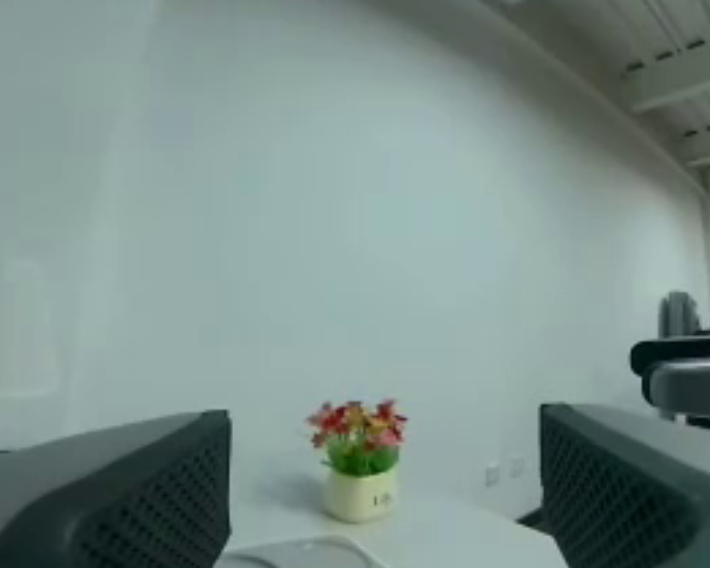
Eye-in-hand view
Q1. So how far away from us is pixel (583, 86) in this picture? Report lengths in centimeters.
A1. It's 212.6 cm away.

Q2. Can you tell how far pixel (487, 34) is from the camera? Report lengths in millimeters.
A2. It's 1731 mm away.

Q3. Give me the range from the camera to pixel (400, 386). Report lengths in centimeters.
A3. Looks like 143.8 cm.

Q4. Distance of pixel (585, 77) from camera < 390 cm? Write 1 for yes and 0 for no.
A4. 1

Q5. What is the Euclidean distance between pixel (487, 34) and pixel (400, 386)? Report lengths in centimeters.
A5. Close to 168.7 cm.

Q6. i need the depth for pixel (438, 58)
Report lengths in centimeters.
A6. 154.7 cm, roughly.

